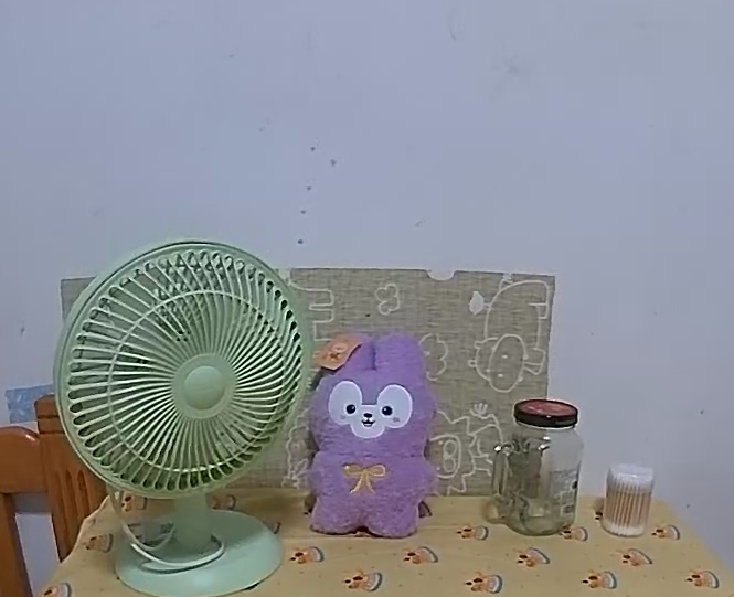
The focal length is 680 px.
Is the surface at (328, 522) nearer to the camera than the surface at (206, 580), or the other way round? Answer in a sentence. The surface at (206, 580) is the nearer one.
the depth at the surface at (223, 35)? Measure in centimetres. Tell me briefly. 75.9 centimeters, roughly.
Kindly provide the distance between the surface at (223, 35) and the surface at (206, 580). Measure in centimetres. Tell me briefly. Roughly 60.7 centimeters.
depth from camera for the surface at (354, 478)
Measure in centimetres. Tell me briefly. Maybe 70.1 centimeters.
Length of the straight line joining the surface at (328, 522) and the surface at (3, 172)? Measure in centimetres. Tell me briefly. Somewhere around 58.4 centimeters.
What depth does the camera see the surface at (151, 31) at? Measure in centimetres. Tell me briefly. Depth: 75.3 centimeters.
Could you estimate how far the surface at (733, 98) is from the camera? Measure in centimetres. Tell me briefly. 79.2 centimeters, roughly.
